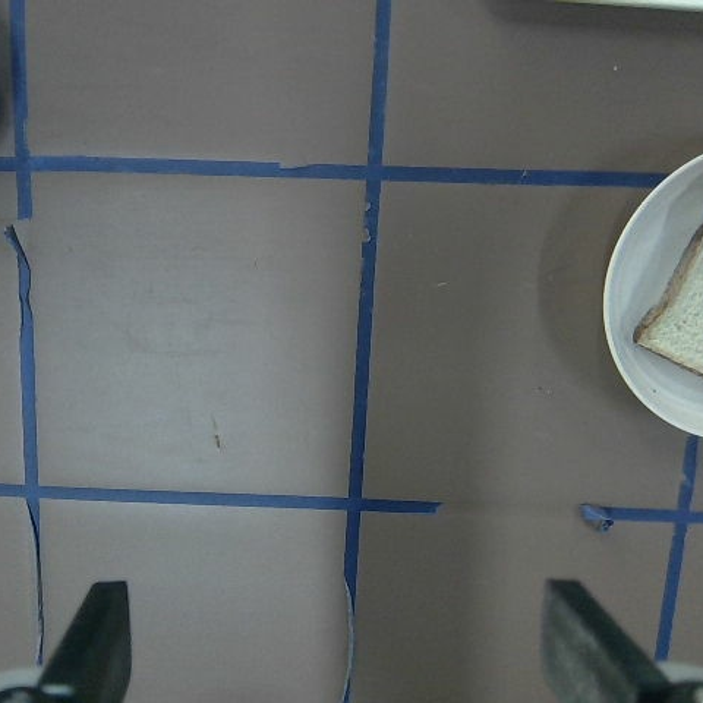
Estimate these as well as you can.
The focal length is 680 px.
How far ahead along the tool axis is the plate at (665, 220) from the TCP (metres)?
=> The plate at (665, 220) is 0.318 m ahead.
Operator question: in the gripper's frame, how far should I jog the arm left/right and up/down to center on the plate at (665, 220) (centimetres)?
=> Move 24.9 cm right and 11.4 cm up.
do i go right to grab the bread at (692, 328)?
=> yes
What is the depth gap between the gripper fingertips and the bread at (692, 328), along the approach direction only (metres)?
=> Around 0.303 m to go.
